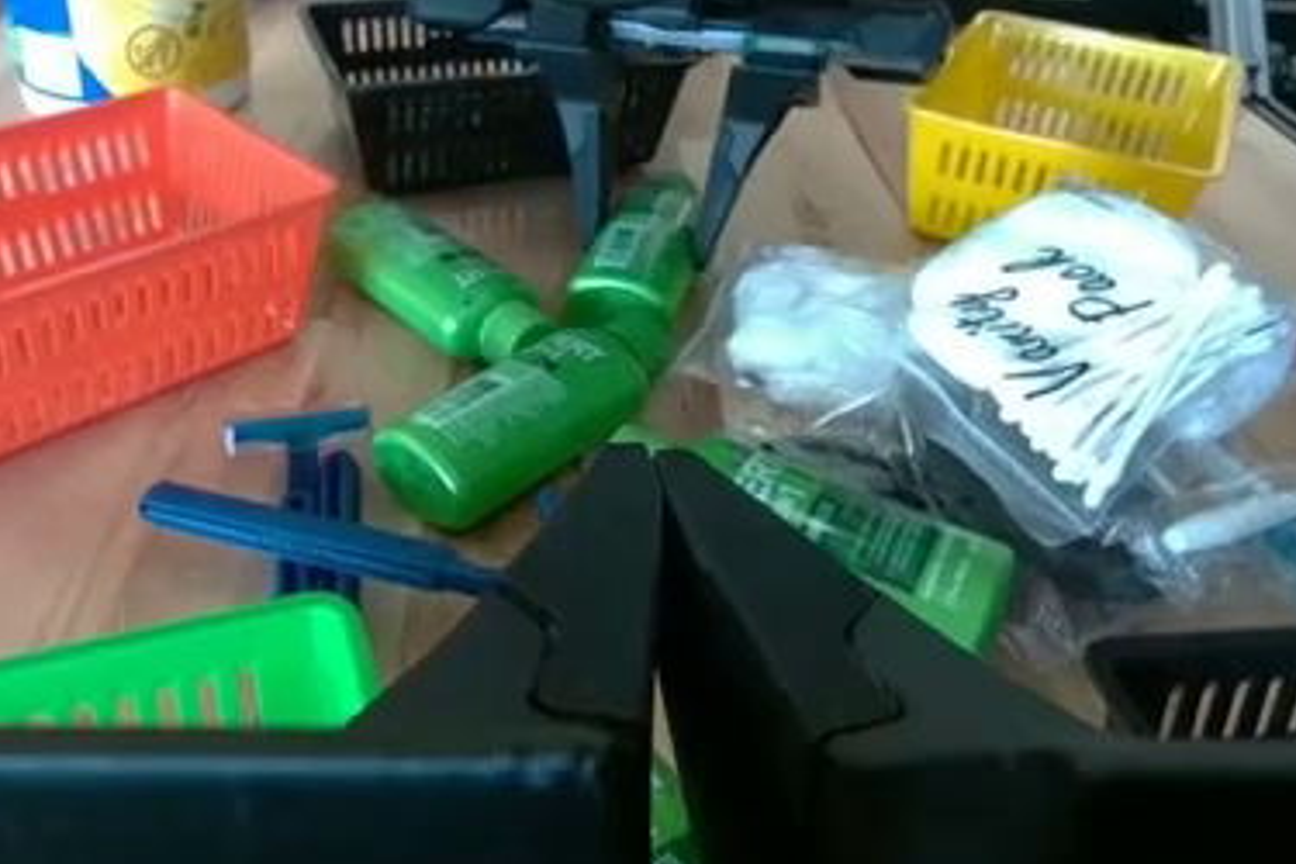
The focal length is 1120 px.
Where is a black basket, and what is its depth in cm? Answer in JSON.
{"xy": [444, 101], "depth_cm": 45.2}
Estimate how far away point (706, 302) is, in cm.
41.6
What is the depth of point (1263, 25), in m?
0.641
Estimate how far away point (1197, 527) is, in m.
0.292
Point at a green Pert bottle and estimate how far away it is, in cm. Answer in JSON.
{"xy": [921, 558], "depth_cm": 26.3}
